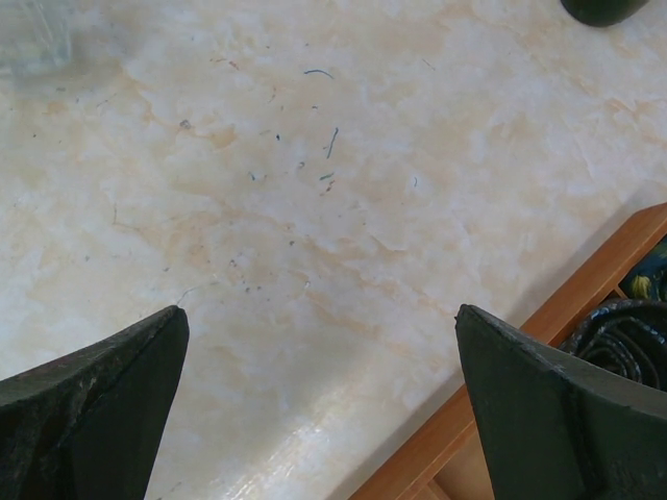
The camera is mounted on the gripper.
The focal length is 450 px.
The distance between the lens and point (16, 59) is 30.3 cm.
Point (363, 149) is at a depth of 32.6 cm.
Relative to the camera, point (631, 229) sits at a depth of 32.3 cm.
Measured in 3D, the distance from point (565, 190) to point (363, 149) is 15.9 cm.
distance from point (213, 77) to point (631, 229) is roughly 32.0 cm
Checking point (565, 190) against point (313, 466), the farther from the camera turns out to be point (565, 190).
